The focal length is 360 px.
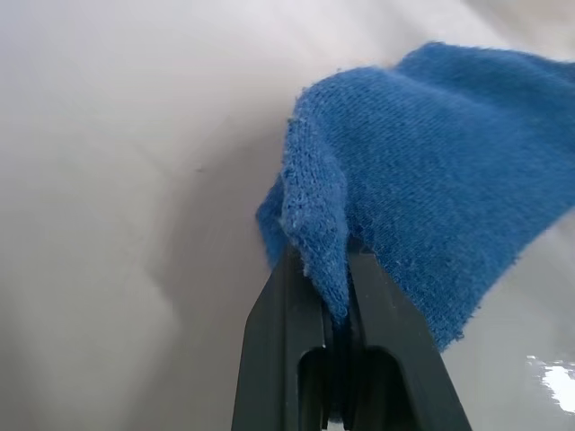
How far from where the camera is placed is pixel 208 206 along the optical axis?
11.0 cm

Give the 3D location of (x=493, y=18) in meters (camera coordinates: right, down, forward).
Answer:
(0.152, -0.147, 0.258)

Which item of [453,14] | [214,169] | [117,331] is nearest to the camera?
[117,331]

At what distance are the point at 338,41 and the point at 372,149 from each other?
0.334 feet

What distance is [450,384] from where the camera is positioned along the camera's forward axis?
55 millimetres

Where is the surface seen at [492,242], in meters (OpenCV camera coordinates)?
(0.062, 0.008, 0.107)

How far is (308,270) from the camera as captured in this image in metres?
0.066

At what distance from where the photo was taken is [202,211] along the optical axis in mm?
108

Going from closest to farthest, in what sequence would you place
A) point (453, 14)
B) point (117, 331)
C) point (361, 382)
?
point (361, 382) → point (117, 331) → point (453, 14)

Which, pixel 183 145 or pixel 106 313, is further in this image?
pixel 183 145

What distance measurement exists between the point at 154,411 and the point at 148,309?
0.079ft

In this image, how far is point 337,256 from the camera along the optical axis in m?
0.069

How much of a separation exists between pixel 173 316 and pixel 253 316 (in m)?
0.039

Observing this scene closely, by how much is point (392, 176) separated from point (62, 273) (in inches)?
3.68

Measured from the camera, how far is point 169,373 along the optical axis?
0.085m

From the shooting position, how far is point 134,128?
115 mm

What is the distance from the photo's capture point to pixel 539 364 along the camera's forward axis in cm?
12.2

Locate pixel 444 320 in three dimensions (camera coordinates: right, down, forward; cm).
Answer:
(4.1, 2.7, 9.2)

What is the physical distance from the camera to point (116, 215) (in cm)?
10.0

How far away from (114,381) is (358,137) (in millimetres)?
88

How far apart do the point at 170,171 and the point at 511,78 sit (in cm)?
13.4

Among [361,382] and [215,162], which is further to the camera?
[215,162]

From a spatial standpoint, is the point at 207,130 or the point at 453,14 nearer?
the point at 207,130
